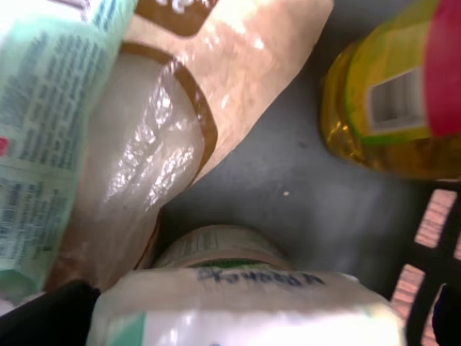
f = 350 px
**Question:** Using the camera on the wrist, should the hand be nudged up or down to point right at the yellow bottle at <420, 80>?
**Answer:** up

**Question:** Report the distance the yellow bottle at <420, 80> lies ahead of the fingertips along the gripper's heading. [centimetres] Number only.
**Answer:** 2.4

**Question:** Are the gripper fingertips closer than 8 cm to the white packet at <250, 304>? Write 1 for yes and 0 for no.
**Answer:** 1

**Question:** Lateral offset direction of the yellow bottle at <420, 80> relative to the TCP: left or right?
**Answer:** right

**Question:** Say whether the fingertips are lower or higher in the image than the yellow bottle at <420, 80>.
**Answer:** lower

